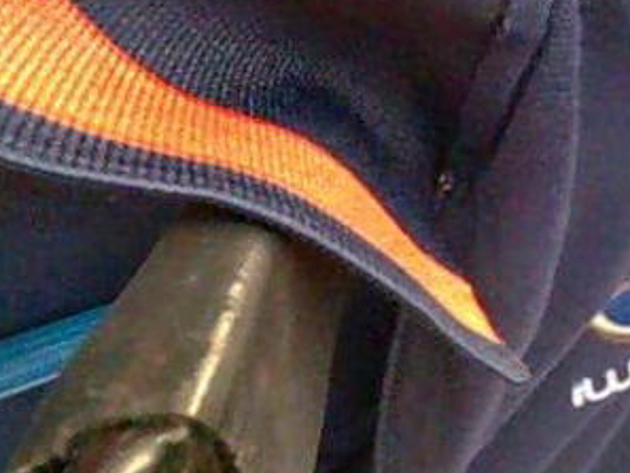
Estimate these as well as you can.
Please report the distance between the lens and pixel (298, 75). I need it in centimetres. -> 8.7 centimetres.
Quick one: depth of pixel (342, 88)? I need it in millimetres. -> 91 millimetres.
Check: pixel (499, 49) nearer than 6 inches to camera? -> Yep.
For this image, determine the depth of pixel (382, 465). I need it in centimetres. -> 13.0 centimetres.
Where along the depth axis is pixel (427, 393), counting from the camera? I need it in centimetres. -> 11.7 centimetres.
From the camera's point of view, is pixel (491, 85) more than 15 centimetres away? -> Nope.
